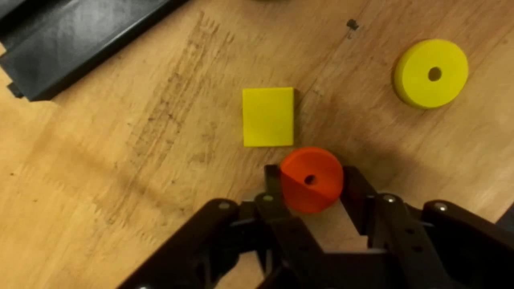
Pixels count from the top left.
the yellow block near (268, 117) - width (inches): 1
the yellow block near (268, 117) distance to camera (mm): 159
